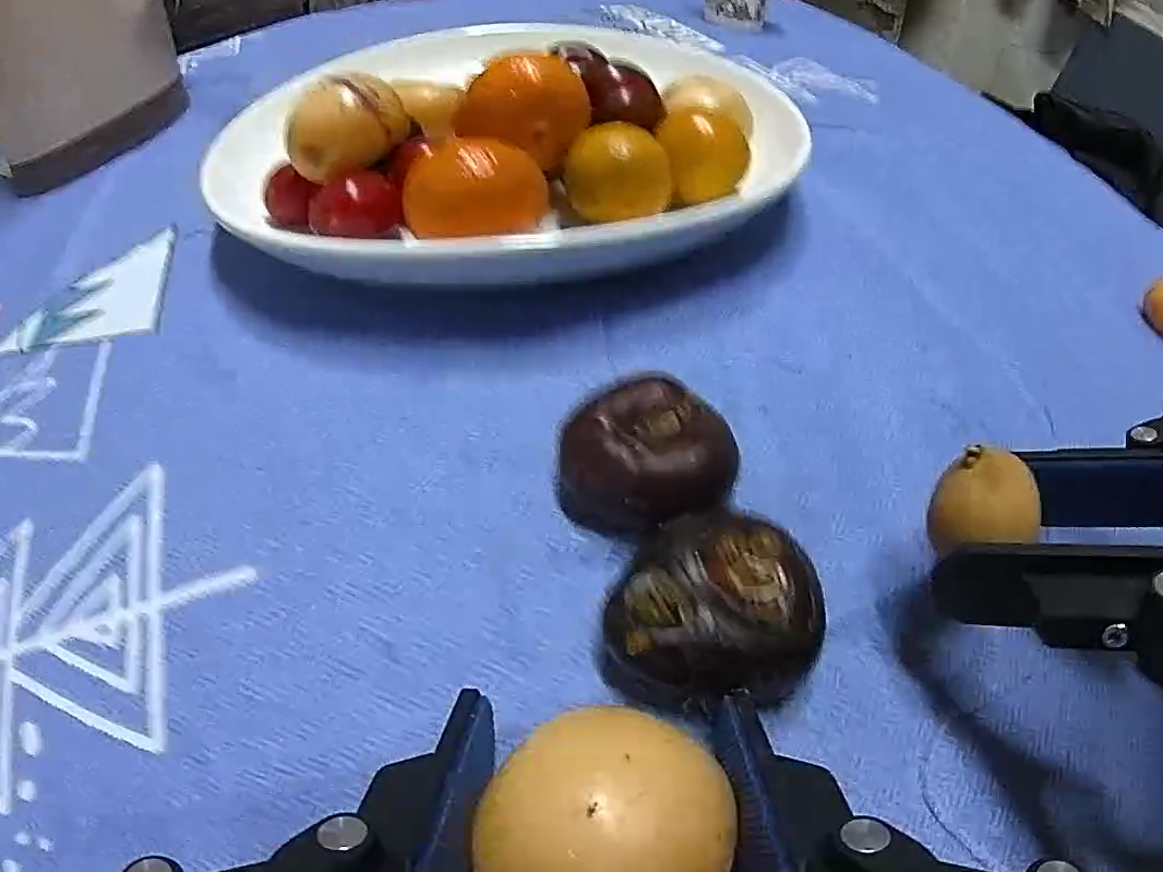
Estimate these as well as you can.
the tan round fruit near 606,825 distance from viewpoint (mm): 88
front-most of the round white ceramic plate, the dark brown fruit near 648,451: dark brown fruit
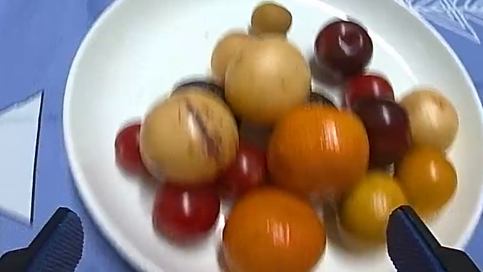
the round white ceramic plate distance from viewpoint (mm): 256
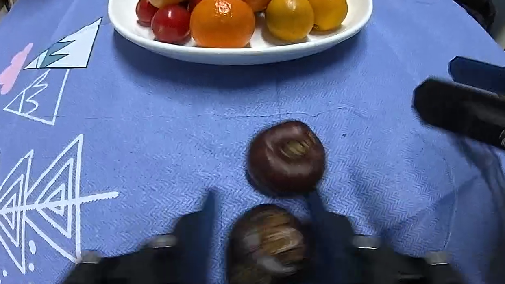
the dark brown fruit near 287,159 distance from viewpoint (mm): 121
